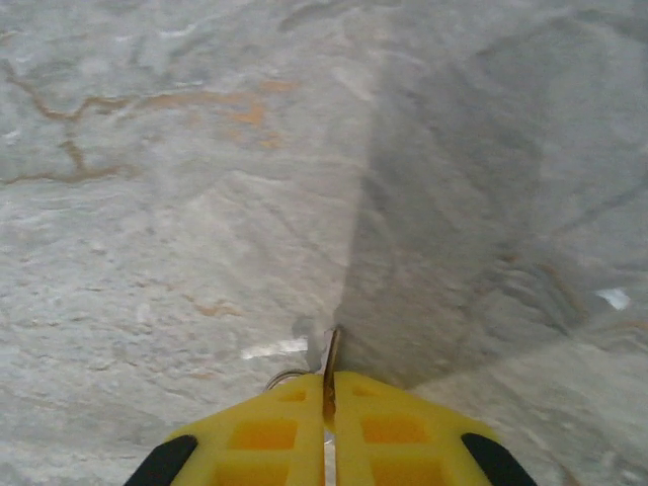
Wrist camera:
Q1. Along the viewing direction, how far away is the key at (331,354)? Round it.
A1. Roughly 9 cm.

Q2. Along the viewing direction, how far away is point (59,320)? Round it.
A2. Roughly 12 cm.

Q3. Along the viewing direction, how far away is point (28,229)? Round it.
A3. Roughly 11 cm.

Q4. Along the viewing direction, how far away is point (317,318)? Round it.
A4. Roughly 9 cm.

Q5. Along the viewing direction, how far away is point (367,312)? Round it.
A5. Roughly 9 cm.

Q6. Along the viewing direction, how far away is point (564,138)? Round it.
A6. Roughly 7 cm.

